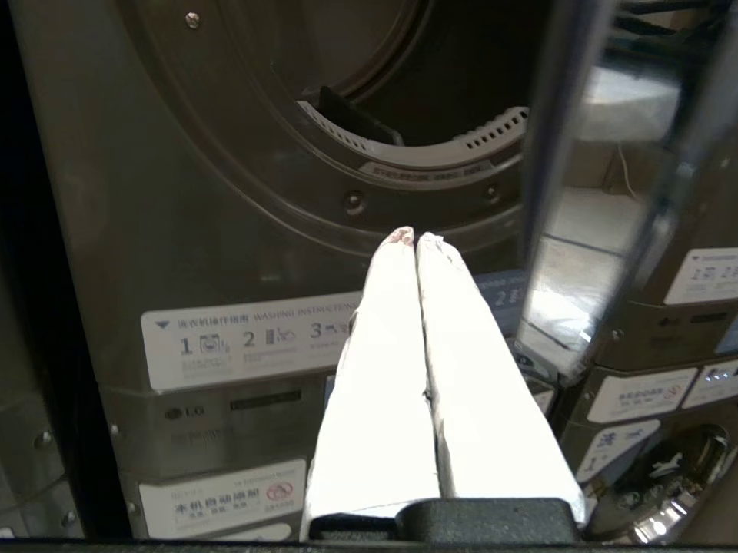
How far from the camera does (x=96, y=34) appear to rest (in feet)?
1.060

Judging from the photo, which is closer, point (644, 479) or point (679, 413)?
point (679, 413)

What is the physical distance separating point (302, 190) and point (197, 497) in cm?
38.2

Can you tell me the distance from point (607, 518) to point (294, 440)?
0.910 metres

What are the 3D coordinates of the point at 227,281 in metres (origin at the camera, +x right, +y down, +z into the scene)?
(-0.125, 0.004, 0.444)

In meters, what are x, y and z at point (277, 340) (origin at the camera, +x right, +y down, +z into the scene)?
(-0.091, 0.063, 0.499)

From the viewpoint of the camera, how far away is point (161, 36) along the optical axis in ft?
1.106

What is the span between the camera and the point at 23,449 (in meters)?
0.479

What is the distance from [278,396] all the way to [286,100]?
0.303m

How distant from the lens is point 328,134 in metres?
0.436

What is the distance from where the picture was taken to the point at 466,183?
528 millimetres

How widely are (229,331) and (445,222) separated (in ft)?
0.801

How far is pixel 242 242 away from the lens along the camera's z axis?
43.3 cm

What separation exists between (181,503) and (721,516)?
156.5 centimetres

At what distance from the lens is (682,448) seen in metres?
1.100

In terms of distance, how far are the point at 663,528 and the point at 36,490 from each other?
4.428 ft

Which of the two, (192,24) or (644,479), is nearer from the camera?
(192,24)

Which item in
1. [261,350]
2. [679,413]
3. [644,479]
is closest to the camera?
[261,350]

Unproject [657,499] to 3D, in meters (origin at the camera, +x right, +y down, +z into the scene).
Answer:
(0.691, 0.536, 1.192)

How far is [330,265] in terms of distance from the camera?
480 mm

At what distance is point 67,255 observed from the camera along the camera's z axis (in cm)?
42.9

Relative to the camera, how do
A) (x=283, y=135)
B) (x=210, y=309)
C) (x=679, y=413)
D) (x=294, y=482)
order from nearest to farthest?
(x=283, y=135) < (x=210, y=309) < (x=294, y=482) < (x=679, y=413)

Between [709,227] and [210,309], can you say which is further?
[709,227]
